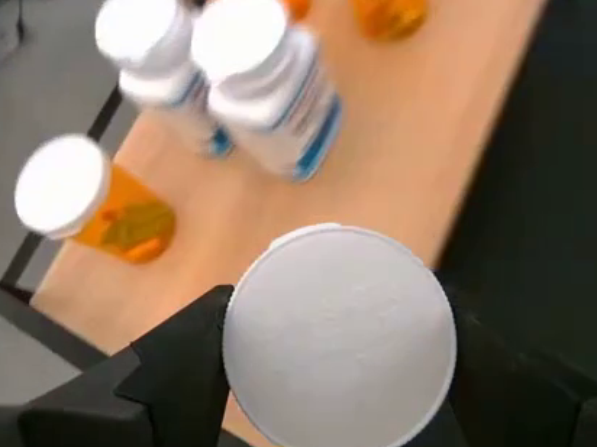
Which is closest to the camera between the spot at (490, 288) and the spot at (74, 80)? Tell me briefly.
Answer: The spot at (490, 288), by the look of it.
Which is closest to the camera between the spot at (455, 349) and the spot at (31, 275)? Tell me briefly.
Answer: The spot at (455, 349), by the look of it.
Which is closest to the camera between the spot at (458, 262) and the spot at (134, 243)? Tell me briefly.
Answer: The spot at (134, 243), by the look of it.
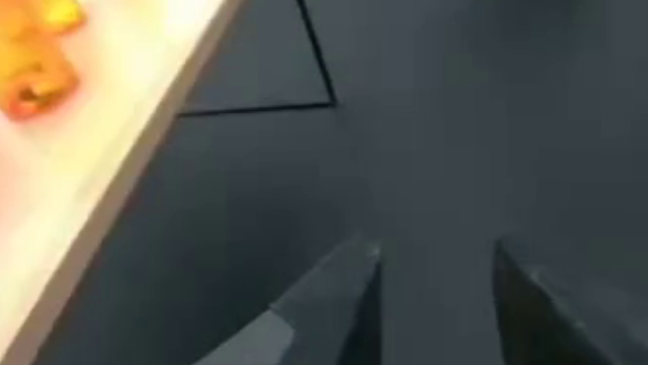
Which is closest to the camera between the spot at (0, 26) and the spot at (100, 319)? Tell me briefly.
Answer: The spot at (0, 26), by the look of it.
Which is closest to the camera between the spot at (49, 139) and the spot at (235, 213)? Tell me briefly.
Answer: The spot at (49, 139), by the look of it.
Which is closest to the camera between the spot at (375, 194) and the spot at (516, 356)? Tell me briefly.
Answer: The spot at (516, 356), by the look of it.
